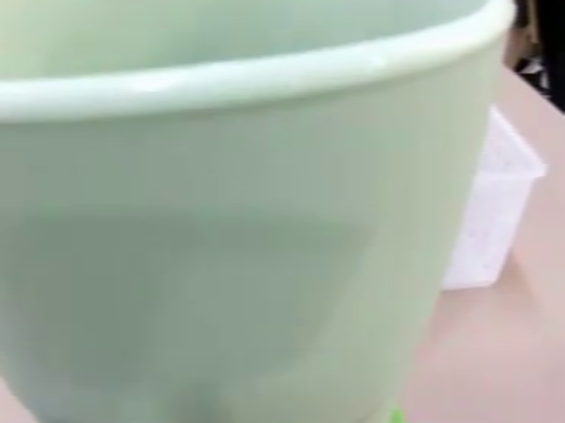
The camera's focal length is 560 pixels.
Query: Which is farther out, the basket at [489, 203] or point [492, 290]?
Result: point [492, 290]
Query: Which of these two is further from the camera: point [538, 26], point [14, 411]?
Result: point [538, 26]
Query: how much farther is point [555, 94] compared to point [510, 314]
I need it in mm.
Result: 1547 mm
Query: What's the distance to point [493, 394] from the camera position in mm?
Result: 233 mm
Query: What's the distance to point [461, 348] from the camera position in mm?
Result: 258 mm
